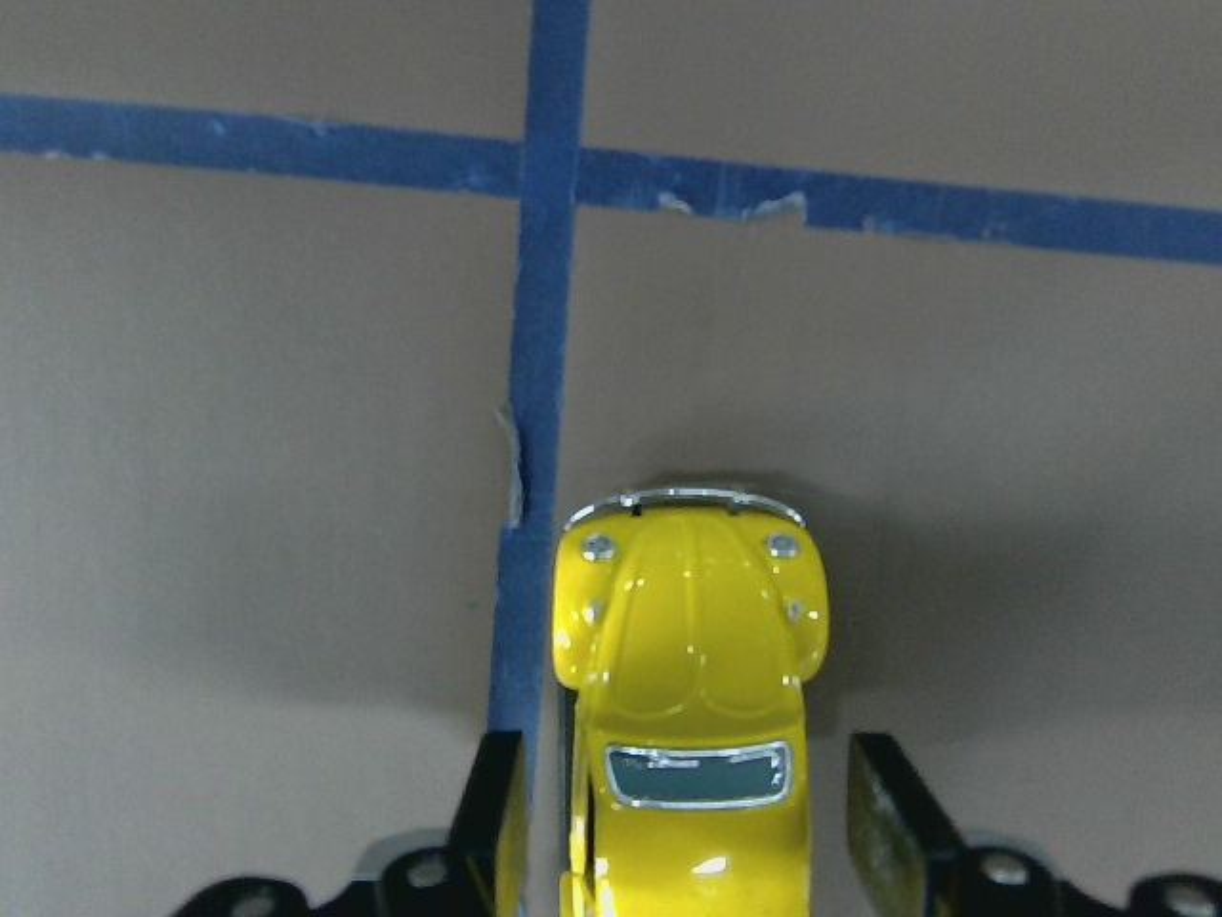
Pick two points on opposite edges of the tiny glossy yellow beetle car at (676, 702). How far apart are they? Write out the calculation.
True size ≈ 3.7 cm
Edges: (575, 702), (802, 702)
Apparent size = 802 - 575 = 227 px
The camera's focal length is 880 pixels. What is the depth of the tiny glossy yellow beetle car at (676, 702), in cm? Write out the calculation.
Depth = focal length × true size / apparent size = 880 × 3.7 / 227 = 14.3 cm
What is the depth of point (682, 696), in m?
0.14
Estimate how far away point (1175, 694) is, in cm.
18.1
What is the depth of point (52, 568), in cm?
16.5
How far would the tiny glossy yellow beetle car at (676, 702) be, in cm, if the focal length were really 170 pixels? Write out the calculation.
Depth = focal length × true size / apparent size = 170 × 3.7 / 227 = 2.8 cm
